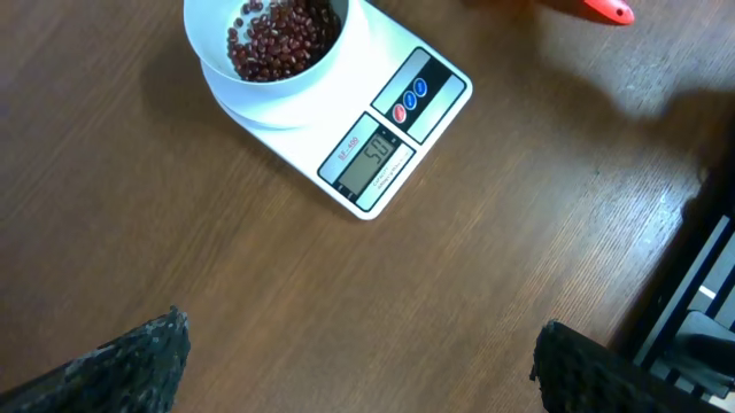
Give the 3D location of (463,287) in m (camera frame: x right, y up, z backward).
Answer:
(0.081, -0.068, -0.316)

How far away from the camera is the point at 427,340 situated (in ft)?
1.026

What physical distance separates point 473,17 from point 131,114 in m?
0.336

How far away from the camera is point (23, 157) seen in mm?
353

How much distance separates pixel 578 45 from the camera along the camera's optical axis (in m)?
0.336

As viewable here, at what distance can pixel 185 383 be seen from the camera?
31.9 centimetres

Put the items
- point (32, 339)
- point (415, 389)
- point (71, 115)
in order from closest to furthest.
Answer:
point (415, 389) → point (32, 339) → point (71, 115)

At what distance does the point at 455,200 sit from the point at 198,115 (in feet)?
0.820

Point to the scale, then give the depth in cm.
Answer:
(396, 132), 31.7 cm

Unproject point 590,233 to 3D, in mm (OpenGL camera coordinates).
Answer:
(190, -22, -316)

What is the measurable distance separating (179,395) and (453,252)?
0.265 meters

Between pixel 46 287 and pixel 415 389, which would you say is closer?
pixel 415 389

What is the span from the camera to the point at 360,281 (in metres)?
0.322

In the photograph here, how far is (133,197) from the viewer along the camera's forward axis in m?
0.342

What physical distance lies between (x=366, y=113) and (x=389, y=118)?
0.020 meters

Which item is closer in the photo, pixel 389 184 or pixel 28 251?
pixel 389 184

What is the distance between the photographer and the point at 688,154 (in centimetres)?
32.0

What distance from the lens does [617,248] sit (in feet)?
1.030
